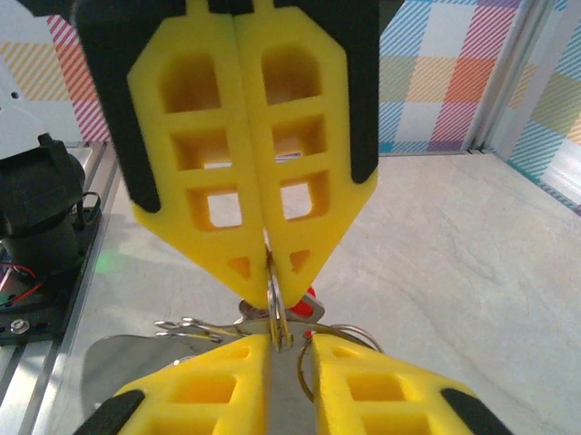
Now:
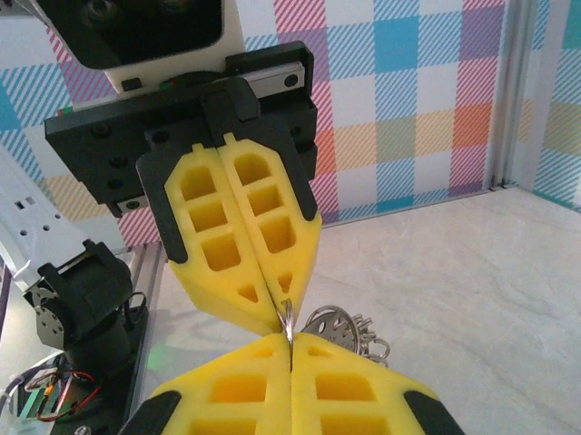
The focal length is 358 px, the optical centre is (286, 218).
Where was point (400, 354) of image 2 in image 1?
[351, 296]
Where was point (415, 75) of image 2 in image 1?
[428, 11]
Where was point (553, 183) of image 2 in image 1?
[528, 156]
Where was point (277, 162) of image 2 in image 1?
moved
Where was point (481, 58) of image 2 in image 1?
[500, 7]
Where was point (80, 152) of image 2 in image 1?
moved
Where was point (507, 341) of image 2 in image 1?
[450, 298]
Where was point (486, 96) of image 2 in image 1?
[492, 52]
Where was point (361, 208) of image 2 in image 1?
hidden
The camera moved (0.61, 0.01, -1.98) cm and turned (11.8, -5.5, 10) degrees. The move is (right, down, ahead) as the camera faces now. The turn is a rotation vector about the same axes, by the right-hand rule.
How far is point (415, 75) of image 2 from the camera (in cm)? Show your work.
In image 1: (428, 11)
Lens distortion: small
Corrected for the turn = (428, 11) rotated by (-11.8, 5.5, -10) degrees = (423, 72)
Disparity in x = 423 - 415 = 8 px, too small to triangulate
Depth by eye ≈ 68.0 cm
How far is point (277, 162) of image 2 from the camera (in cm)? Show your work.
In image 1: it moved, so can't triangulate
Depth by eye ≈ 12.0 cm
